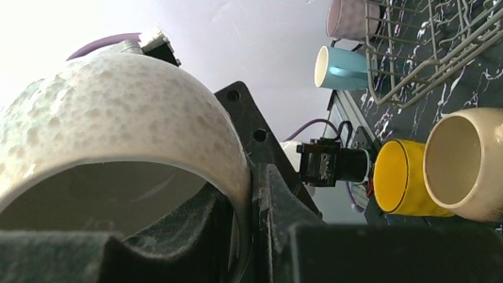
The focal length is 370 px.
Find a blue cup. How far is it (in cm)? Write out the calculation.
Location: (342, 69)
Edge pixels: (340, 88), (343, 49)
Apparent size = √((343 − 340)² + (88 − 49)²) = 39 px
Real size ≈ 7.5 cm
Distance = focal length × real size / apparent size = 370 × 7.5 / 39 = 71.2 cm
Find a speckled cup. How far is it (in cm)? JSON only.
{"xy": [109, 141], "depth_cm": 9.8}
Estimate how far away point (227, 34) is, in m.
0.856
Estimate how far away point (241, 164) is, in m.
0.124
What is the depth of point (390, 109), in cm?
64.4
